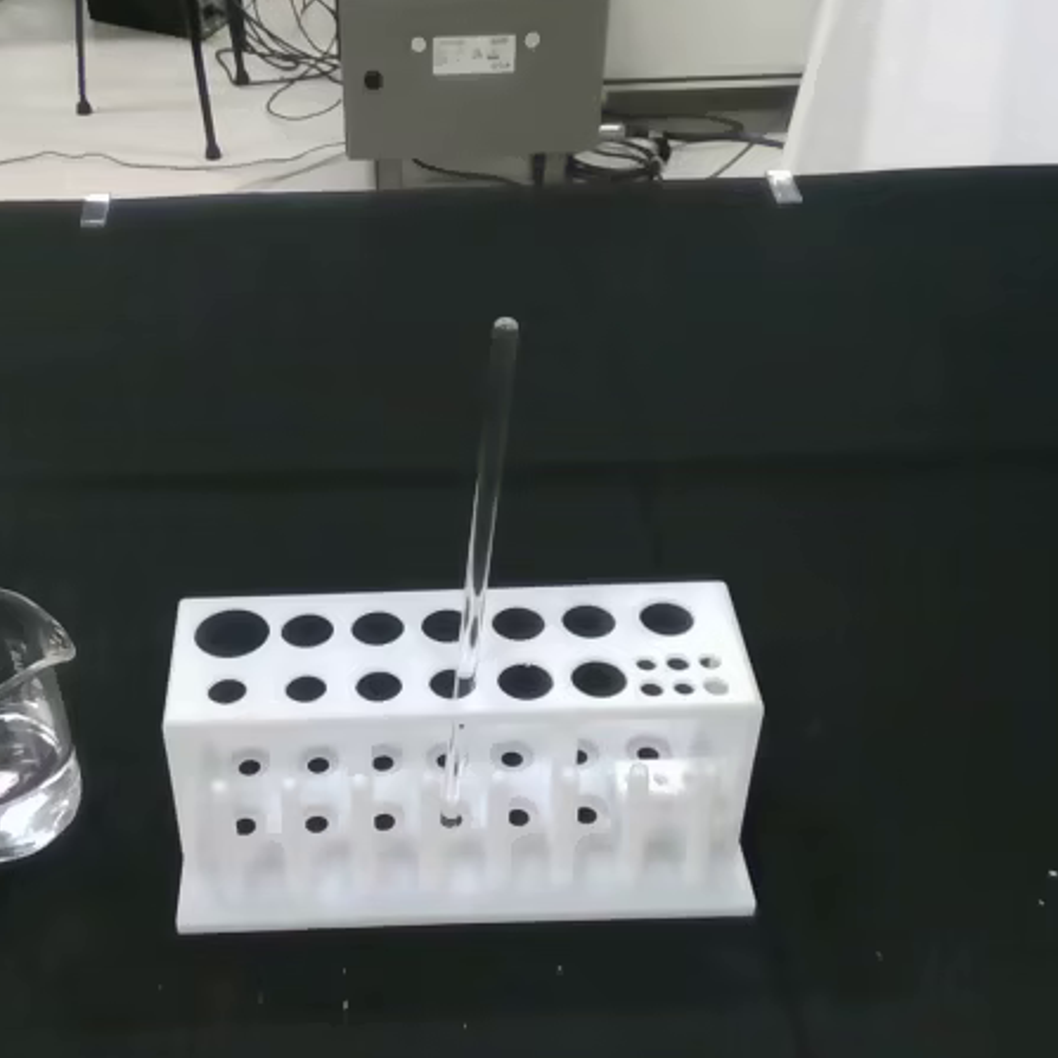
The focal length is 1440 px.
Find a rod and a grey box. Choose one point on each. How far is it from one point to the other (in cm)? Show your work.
Rod: pixel (507, 332), depth ≈ 46.1 cm
Grey box: pixel (422, 95), depth ≈ 246.0 cm
Gap in the image plane ≈ 65.3 cm
Depth gap = 246.0 − 46.1 = 199.9 cm
Straight-line distance = √(gap in the image plane² + depth gap²) = √(65.3² + 199.9²) = 210.3 cm
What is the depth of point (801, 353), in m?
0.89
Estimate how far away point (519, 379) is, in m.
0.88
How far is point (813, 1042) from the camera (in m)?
0.54
